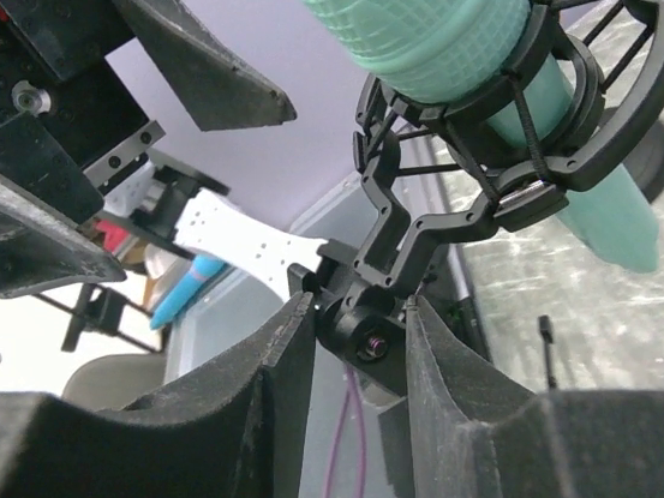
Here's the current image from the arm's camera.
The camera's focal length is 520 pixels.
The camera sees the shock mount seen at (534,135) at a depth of 0.11 meters.
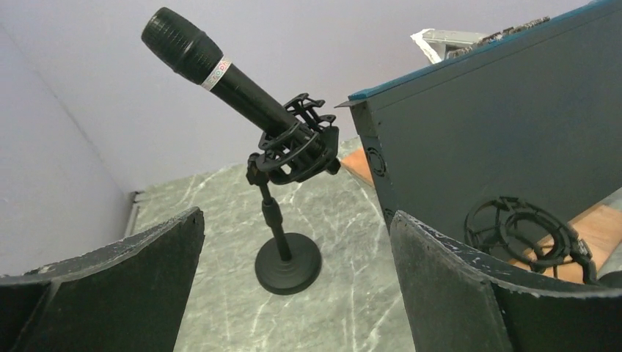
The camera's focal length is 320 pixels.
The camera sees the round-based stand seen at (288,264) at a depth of 0.50 meters.
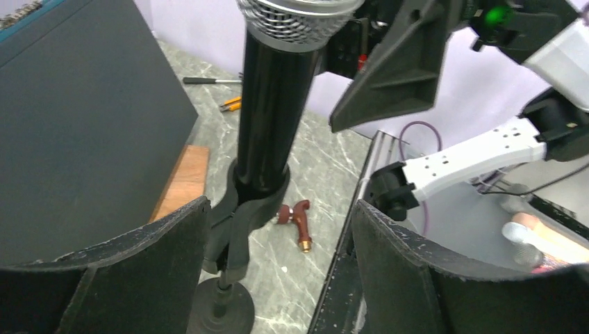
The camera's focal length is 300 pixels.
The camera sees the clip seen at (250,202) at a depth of 0.21 meters.
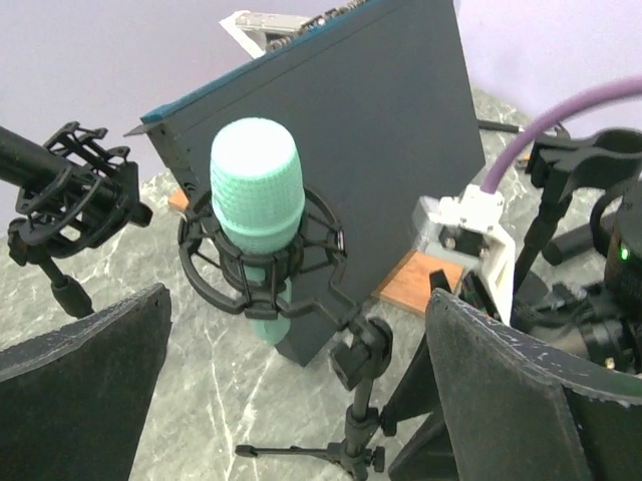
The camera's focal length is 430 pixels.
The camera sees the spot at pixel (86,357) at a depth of 0.09 meters.
